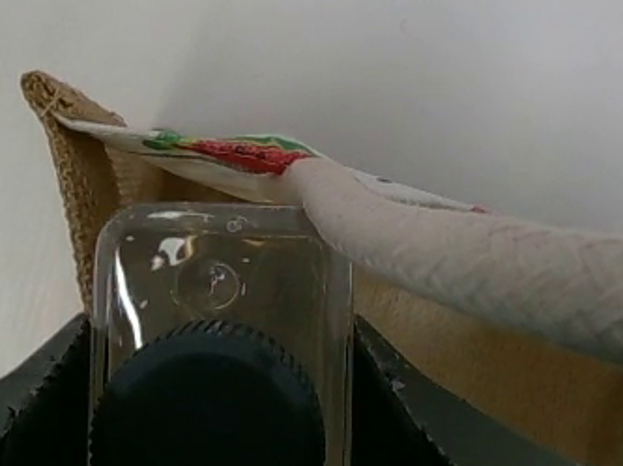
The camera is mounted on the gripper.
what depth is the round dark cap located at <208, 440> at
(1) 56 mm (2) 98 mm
(2)

